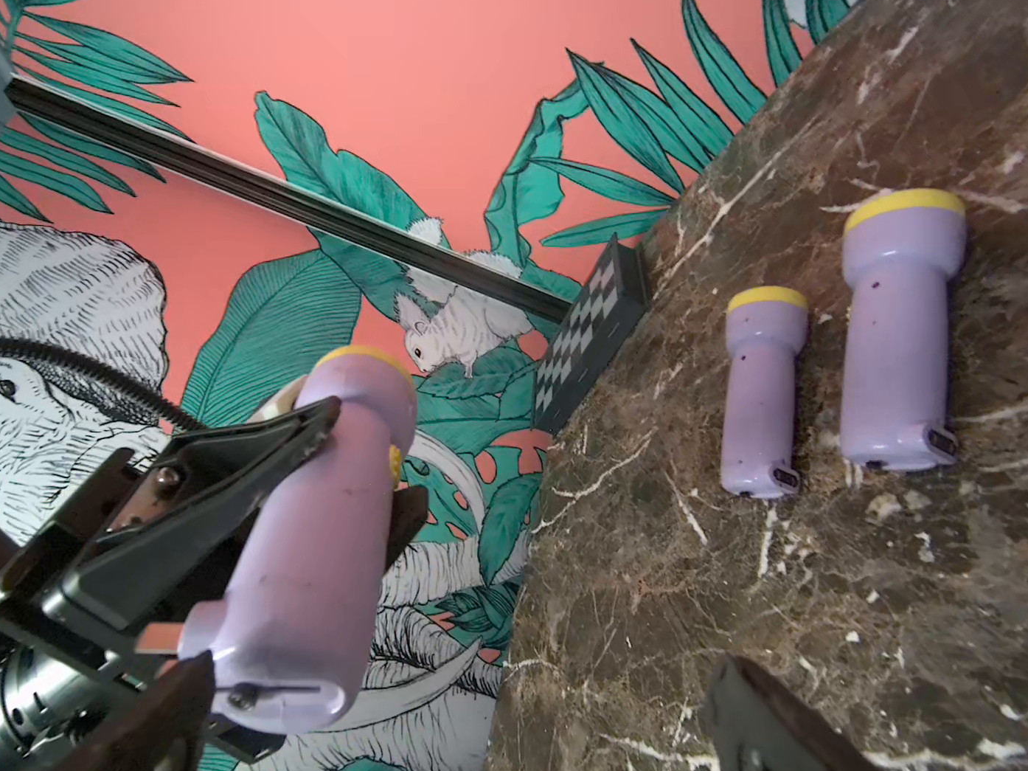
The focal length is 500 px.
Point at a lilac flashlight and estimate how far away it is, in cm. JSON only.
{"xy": [905, 234], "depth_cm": 23.2}
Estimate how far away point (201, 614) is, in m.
0.111
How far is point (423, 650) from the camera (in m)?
0.672
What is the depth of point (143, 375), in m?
0.695
